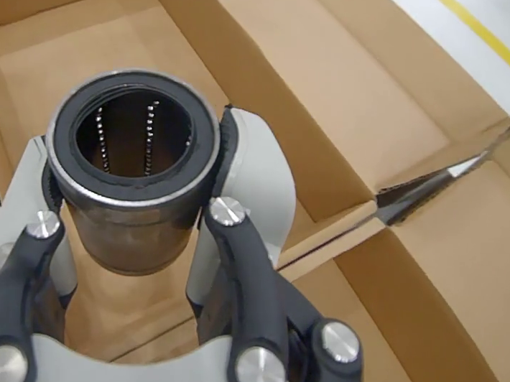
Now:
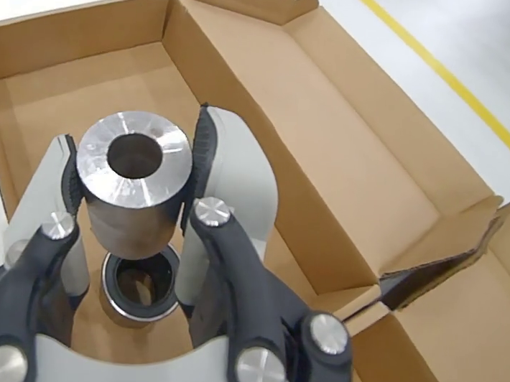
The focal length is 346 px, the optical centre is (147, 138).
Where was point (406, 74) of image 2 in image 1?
[423, 19]
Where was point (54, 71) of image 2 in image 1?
[37, 19]
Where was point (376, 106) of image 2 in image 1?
[380, 34]
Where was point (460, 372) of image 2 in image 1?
[468, 288]
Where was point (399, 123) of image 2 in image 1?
[404, 50]
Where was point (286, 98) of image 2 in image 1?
[277, 25]
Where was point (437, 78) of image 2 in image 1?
[456, 21]
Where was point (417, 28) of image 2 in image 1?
out of view
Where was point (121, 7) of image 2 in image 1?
out of view
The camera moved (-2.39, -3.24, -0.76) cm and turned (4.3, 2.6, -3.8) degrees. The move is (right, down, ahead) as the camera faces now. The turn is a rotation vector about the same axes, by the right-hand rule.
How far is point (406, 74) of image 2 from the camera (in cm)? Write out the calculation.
Same point in image 1: (423, 19)
Lens distortion: too large to triangulate
Depth ≈ 138.7 cm
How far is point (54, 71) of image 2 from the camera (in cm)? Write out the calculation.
Same point in image 1: (37, 19)
Lens distortion: small
With the camera's turn undone = (37, 19) rotated by (-4.3, -2.6, 3.8) degrees = (30, 38)
Disparity in y = 38 - 71 = -33 px
Pixels from centre = 38 - 138 = -100 px
Depth = (focal length · move down - pixels from centre · move ahead) / disparity = (346 · (-3.24) - (-100) · (-0.76)) / (-33) = (-1121.04 - 76) / (-33) = -1197.04 / (-33) = 36.3 cm
